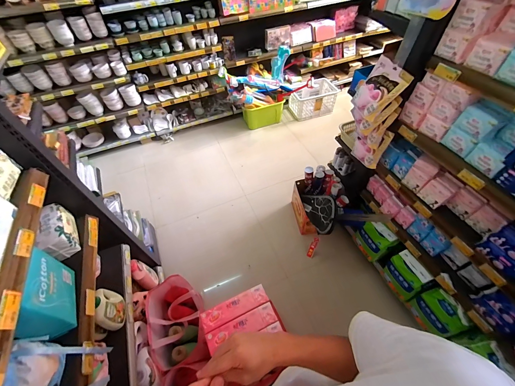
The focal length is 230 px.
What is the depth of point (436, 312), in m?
1.137
